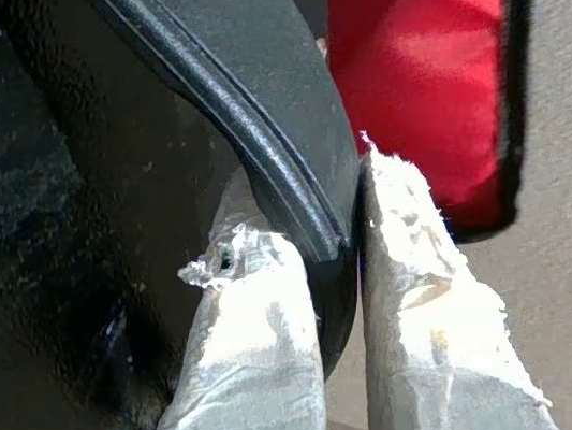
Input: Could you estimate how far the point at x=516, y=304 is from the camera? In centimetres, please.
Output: 33
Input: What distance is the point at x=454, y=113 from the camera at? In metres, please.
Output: 0.29
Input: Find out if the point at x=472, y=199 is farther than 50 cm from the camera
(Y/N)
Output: N
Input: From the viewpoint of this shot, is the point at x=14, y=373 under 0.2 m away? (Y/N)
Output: Y
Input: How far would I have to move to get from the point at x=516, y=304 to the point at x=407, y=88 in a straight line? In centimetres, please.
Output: 12
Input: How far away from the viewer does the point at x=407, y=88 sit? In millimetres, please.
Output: 288
